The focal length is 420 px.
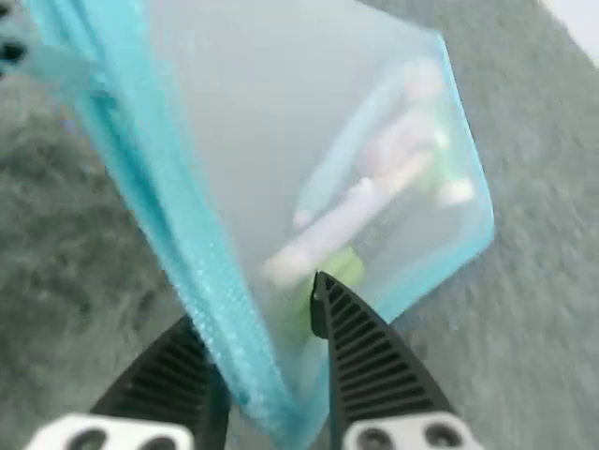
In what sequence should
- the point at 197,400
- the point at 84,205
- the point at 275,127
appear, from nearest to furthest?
the point at 197,400, the point at 84,205, the point at 275,127

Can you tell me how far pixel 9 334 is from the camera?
0.16 m

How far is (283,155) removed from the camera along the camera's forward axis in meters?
0.20

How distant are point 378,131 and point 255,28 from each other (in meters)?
0.08

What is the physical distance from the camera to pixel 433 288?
222 mm

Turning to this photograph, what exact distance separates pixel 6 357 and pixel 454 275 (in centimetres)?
20.6

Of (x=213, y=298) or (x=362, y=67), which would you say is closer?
(x=213, y=298)

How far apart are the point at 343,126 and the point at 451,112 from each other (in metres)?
0.07

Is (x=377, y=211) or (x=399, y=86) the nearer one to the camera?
(x=377, y=211)

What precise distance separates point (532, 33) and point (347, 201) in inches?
8.22

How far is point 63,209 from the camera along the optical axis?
0.569ft

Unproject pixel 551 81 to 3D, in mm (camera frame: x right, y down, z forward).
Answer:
(169, -100, 294)

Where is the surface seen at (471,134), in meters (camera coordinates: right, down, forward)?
(0.098, -0.055, 0.257)

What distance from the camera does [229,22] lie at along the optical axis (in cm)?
20.0

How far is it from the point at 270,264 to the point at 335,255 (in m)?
0.03

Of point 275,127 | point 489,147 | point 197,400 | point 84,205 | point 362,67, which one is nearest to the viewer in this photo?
point 197,400

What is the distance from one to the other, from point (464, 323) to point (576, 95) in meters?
0.19

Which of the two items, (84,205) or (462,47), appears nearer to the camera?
(84,205)

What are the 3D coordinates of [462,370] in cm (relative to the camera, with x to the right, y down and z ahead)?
(7.9, 7.5, 21.8)

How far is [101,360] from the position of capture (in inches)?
6.53

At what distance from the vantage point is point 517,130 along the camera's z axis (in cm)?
27.1

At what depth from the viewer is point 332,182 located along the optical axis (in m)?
0.20

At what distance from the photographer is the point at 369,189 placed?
21.1 centimetres
